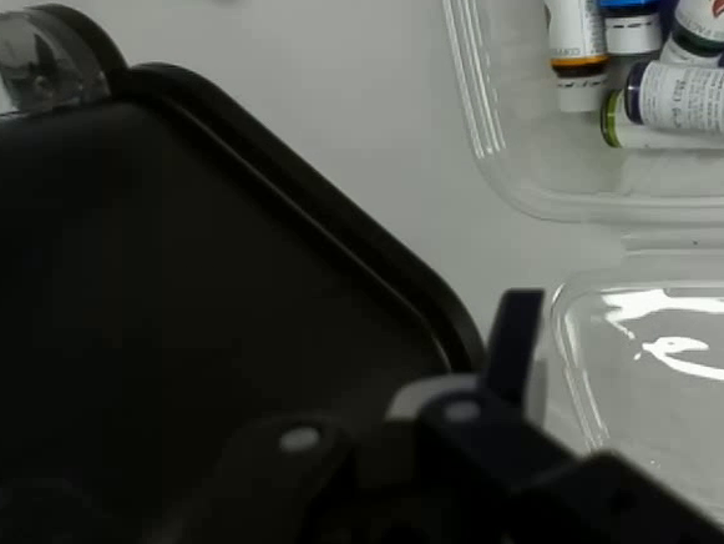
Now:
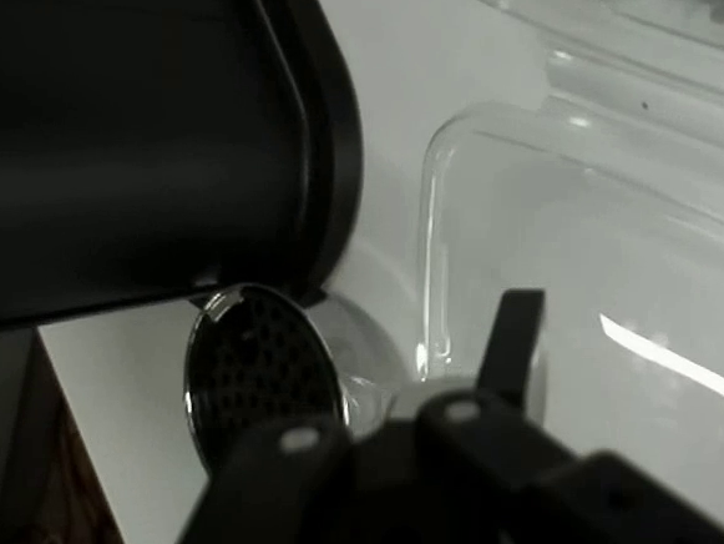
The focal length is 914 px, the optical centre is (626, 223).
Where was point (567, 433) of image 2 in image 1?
[715, 456]
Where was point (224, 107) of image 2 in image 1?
[390, 347]
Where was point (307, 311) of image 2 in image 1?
hidden
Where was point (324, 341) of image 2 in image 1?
hidden
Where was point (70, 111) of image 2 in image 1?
[314, 398]
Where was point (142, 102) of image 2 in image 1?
[346, 370]
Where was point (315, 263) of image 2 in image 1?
hidden
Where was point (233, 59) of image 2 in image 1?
[376, 312]
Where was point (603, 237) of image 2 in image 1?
[685, 320]
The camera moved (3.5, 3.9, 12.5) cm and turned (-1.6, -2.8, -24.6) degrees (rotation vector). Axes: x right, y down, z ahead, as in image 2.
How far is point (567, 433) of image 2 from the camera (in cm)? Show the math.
Match in image 1: (715, 456)
Lens distortion: small
With the camera's turn undone = (715, 456) rotated by (1.6, 2.8, 24.6) degrees = (659, 456)
Shift in x = 659 - 567 = 92 px
Pixels from centre = 659 - 626 = 33 px
Depth = (focal length × move right - pixels from centre × move ahead) / shift = (914 × 3.5 - 33 × 12.5) / 92 = (3199 - 412.5) / 92 = 2786.5 / 92 = 30.3 cm
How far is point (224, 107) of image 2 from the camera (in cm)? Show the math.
Match in image 1: (390, 347)
Lens distortion: small
With the camera's turn undone = (390, 347) rotated by (1.6, 2.8, 24.6) degrees = (412, 222)
Shift in x = 412 - 224 = 188 px
Pixels from centre = 412 - 626 = -214 px
Depth = (focal length × move right - pixels from centre × move ahead) / shift = (914 × 3.5 - (-214) × 12.5) / 188 = (3199 - (-2675)) / 188 = 5874 / 188 = 31.2 cm
